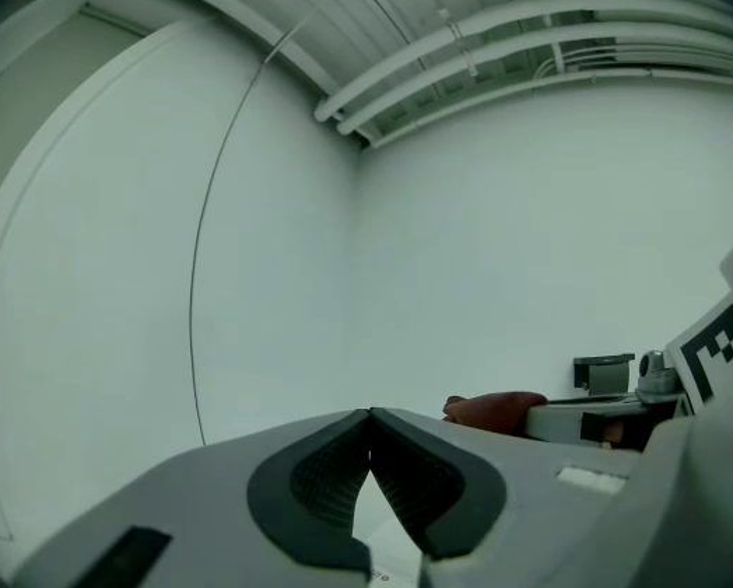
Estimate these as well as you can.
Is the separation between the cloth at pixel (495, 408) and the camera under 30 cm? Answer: Yes
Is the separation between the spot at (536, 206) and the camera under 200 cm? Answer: Yes
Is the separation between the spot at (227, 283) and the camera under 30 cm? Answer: No
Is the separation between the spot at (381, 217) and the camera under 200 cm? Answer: Yes
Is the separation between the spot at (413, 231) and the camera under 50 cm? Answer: No
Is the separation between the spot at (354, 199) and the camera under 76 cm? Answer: No
